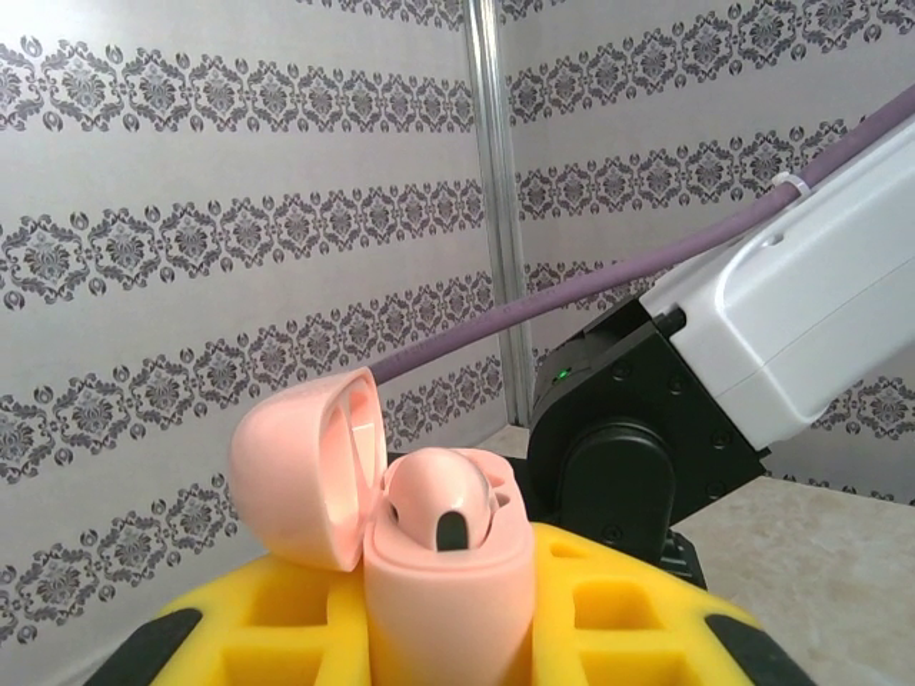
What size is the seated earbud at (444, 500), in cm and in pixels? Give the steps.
Real size ≈ 1.3 cm
Edge pixels: (388, 500), (495, 500)
Apparent size = 495 - 388 = 107 px
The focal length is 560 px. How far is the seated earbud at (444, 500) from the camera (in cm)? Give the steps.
Distance from the camera = focal length × real size / apparent size = 560 × 1.3 / 107 = 6.8 cm
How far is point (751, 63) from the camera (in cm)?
59.3
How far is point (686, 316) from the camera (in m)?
0.173
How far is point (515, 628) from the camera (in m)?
0.061
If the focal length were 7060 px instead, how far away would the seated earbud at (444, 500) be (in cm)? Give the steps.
Distance from the camera = focal length × real size / apparent size = 7060 × 1.3 / 107 = 85.8 cm
